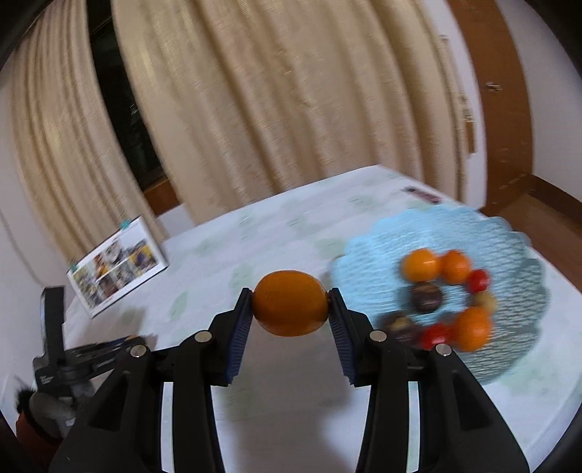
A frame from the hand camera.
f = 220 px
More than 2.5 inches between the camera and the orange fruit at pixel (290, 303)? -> Yes
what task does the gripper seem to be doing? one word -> Sorting
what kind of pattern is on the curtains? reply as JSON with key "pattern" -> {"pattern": "floral"}
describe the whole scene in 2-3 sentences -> A black two-fingered gripper holds a round orange fruit over a white table, next to a light blue bowl with orange, red and dark round items in it. Another black robot arm is on the left near a tilted white panel of small pictures. Beige patterned curtains hang behind the table and a brown door is at the upper right.
